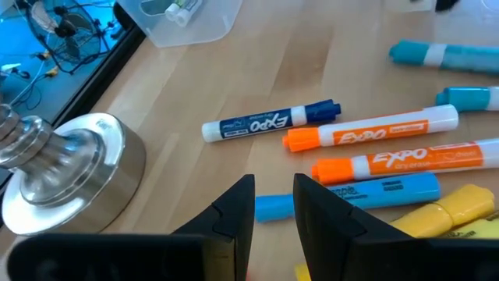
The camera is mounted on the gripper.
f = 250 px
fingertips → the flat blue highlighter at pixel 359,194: 8.0 cm
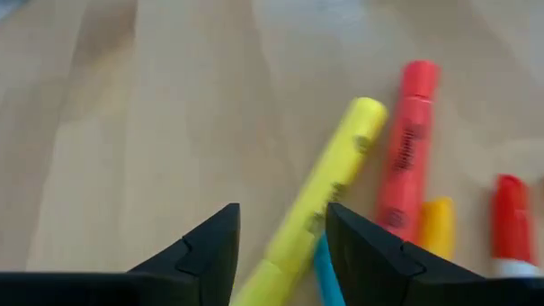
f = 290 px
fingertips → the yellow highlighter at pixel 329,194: 3.0 cm
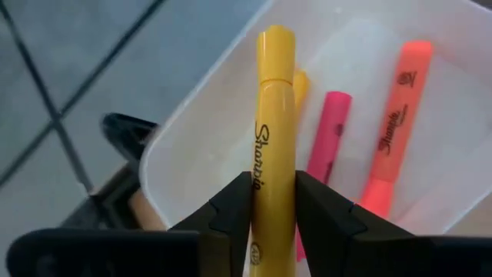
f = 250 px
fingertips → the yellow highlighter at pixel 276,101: 3.7 cm
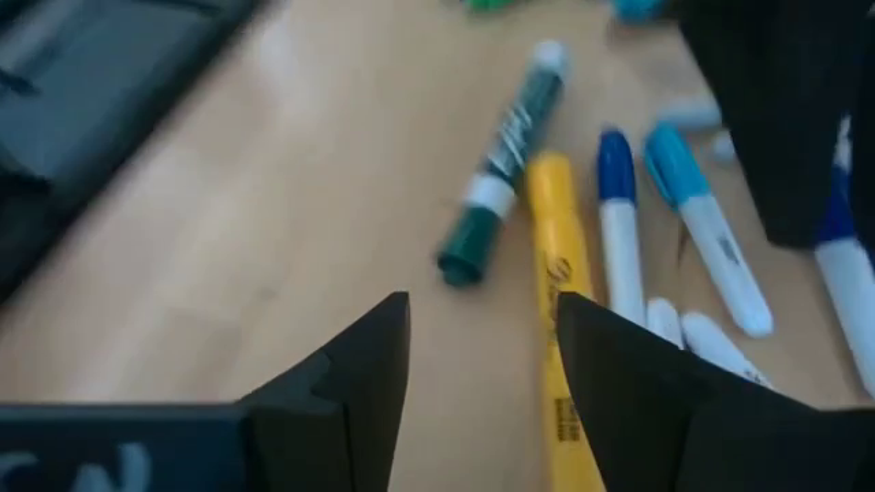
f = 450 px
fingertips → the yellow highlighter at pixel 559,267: 4.4 cm
